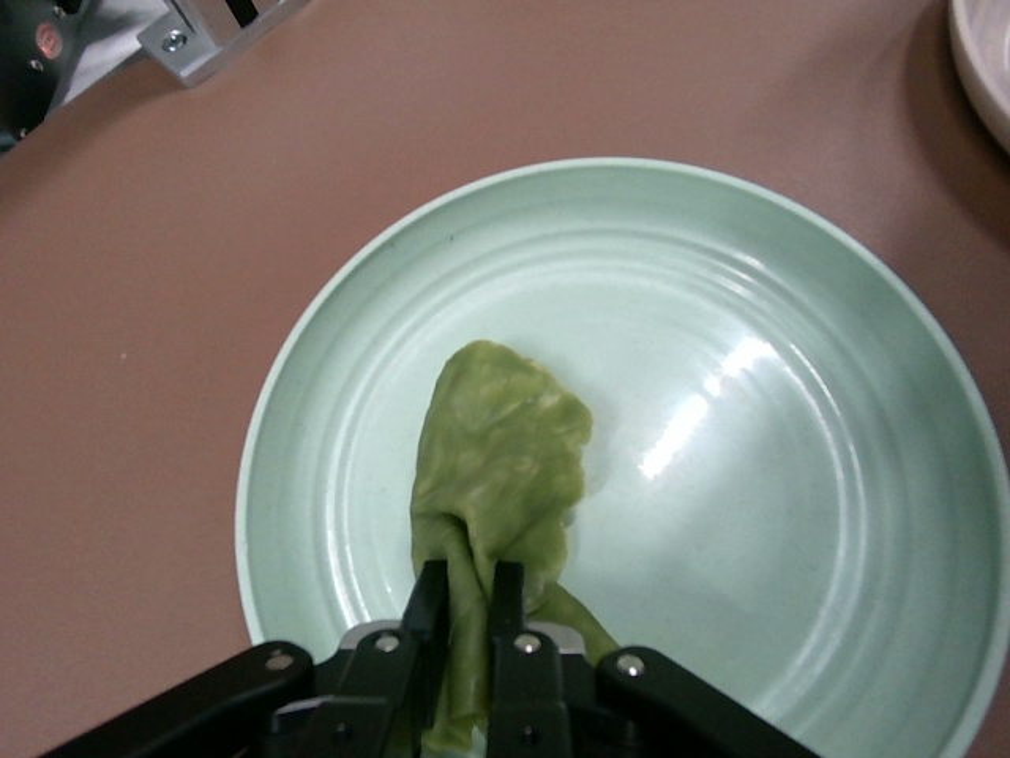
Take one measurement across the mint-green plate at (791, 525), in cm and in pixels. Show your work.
True span ≈ 13.8 cm
Edges: (609, 628), (697, 169)
Apparent span = sqrt((697 - 609)^2 + (628 - 169)^2) = 467 px
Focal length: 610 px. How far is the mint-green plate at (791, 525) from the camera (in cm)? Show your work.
Depth = focal length * true span / apparent span = 610 * 13.8 / 467 = 18.0 cm
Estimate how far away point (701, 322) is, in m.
0.193
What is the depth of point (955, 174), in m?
0.209
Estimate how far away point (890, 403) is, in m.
0.170
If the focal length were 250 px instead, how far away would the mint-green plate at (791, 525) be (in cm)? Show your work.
Depth = focal length * true span / apparent span = 250 * 13.8 / 467 = 7.4 cm
